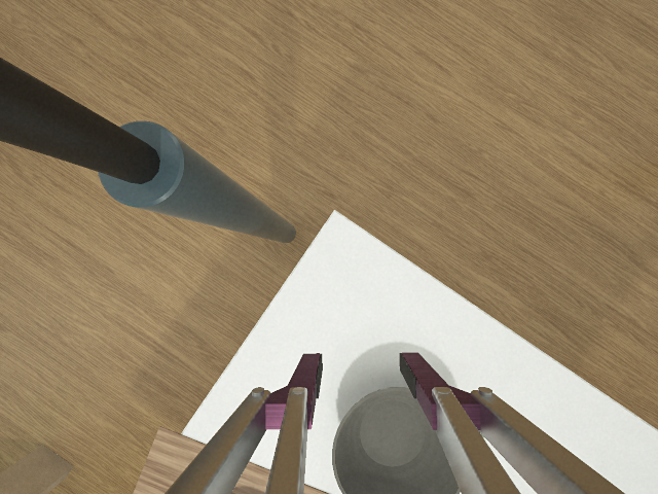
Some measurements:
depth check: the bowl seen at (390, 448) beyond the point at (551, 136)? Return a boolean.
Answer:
false
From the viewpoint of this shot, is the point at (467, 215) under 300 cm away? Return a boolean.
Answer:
true
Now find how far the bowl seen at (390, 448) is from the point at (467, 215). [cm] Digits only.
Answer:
114.7
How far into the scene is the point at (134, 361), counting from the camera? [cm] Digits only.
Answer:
122.8
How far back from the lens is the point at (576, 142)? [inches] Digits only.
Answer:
49.0
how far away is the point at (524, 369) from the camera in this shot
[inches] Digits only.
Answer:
11.8
